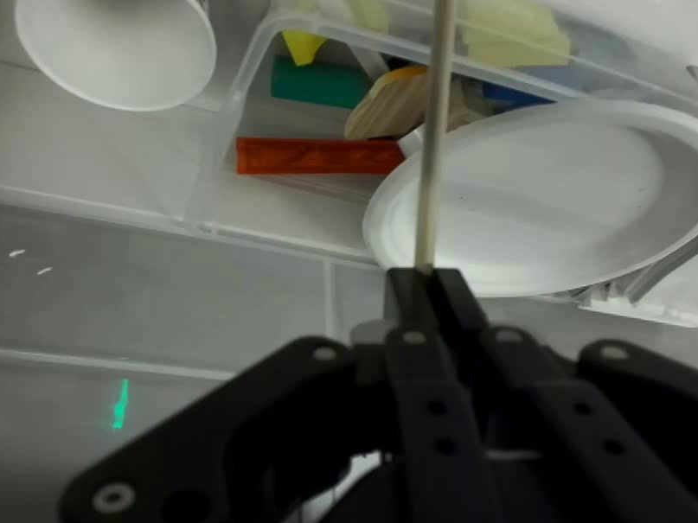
<question>Find which of the spot at <349, 191> and the spot at <170, 54> lies farther from the camera.</question>
<answer>the spot at <349, 191></answer>
<question>Let me know the depth of the spot at <290, 188>.</question>
<answer>approx. 470 mm</answer>
<question>Given the spot at <294, 180> and the spot at <58, 364>, return the one farther from the camera.</question>
<answer>the spot at <294, 180></answer>
<question>How far from the camera would you say the spot at <318, 184> is?</question>
<answer>approx. 479 mm</answer>
<question>what depth is the spot at <645, 36> at</question>
<answer>approx. 440 mm</answer>
<question>What's the straight distance from the spot at <58, 364> over to the spot at <349, 191>?</question>
<answer>approx. 241 mm</answer>
